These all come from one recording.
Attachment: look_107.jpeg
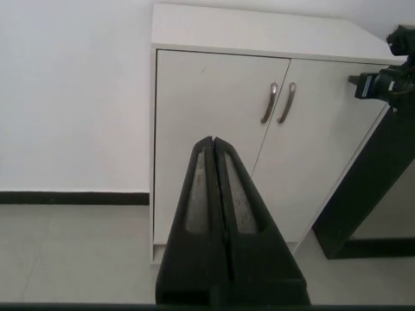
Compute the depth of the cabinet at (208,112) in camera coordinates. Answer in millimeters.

560 mm

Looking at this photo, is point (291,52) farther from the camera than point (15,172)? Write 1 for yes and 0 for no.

0

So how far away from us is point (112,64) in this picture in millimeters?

753 mm

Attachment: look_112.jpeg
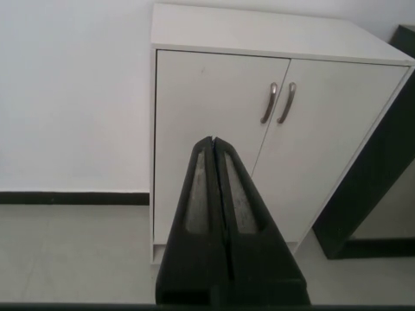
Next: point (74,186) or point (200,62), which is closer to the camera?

Point (200,62)

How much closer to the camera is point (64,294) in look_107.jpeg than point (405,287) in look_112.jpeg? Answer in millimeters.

214 mm

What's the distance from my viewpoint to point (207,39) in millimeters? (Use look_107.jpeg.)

500 mm

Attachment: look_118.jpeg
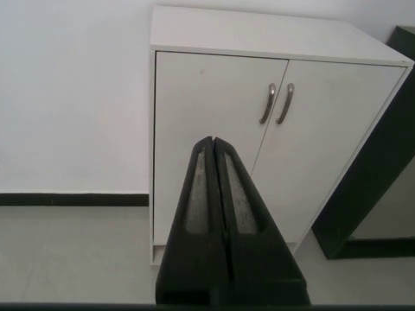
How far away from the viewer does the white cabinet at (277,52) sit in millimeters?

507 mm

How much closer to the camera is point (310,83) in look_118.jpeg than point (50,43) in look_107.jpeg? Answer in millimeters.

133 mm

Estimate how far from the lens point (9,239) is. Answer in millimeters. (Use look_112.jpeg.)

941 mm

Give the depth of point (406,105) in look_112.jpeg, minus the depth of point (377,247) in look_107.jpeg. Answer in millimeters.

-307 mm

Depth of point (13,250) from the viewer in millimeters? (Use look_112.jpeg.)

918 mm

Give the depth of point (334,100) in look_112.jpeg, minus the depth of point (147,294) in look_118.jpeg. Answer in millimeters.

-292 mm

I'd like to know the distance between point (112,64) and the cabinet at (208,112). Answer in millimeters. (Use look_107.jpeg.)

360 mm

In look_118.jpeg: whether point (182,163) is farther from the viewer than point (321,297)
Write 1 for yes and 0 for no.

0

